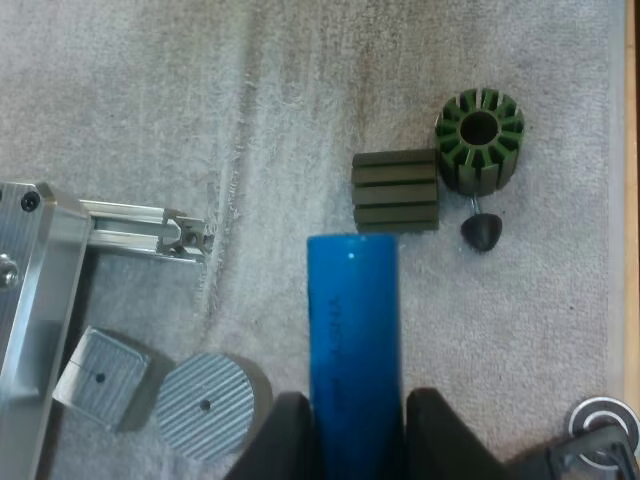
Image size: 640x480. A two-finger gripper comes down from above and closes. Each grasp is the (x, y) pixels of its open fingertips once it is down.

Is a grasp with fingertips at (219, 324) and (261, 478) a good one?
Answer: Yes

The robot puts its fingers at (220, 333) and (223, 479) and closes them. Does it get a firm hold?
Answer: Yes

